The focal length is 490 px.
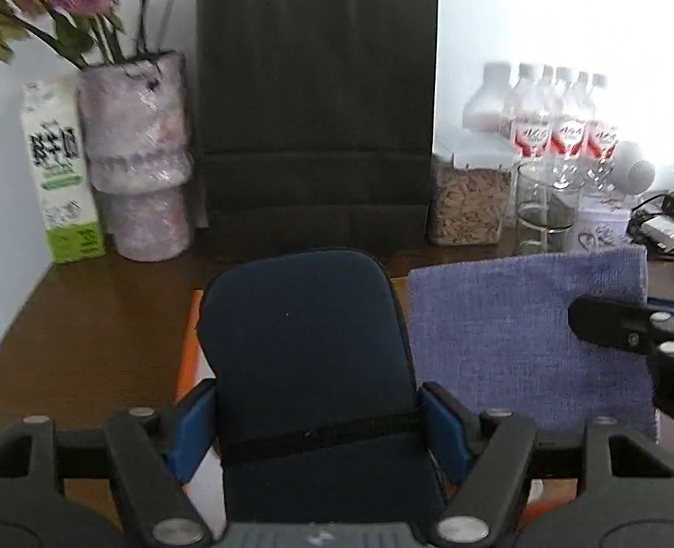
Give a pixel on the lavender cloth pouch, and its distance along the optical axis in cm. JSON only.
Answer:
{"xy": [523, 330], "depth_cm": 19.7}

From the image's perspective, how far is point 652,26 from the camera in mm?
555

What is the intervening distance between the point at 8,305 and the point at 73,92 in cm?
43.6

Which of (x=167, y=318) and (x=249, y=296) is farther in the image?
(x=167, y=318)

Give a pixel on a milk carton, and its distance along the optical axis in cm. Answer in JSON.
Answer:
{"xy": [60, 173], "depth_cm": 50.9}

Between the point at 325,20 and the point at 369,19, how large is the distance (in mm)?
45

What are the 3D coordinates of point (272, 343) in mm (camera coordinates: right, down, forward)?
(-20, 21, 147)

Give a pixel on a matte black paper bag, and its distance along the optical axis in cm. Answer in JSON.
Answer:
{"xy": [318, 107], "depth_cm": 49.8}

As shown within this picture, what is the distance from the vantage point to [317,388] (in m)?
0.140

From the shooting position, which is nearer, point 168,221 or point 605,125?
point 168,221

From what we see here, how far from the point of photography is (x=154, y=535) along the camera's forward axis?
5.7 centimetres

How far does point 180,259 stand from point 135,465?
1.714 ft

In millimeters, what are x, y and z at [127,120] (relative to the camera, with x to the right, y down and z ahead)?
(-222, -162, 464)

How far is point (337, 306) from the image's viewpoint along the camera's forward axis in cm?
15.3

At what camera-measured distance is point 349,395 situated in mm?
139

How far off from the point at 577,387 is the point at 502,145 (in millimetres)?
445

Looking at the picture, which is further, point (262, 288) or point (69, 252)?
point (69, 252)

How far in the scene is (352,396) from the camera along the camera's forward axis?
13.9 centimetres

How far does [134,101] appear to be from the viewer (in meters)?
0.456

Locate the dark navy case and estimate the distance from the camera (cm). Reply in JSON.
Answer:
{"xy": [308, 356], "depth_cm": 14.5}

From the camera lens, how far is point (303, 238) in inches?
22.30
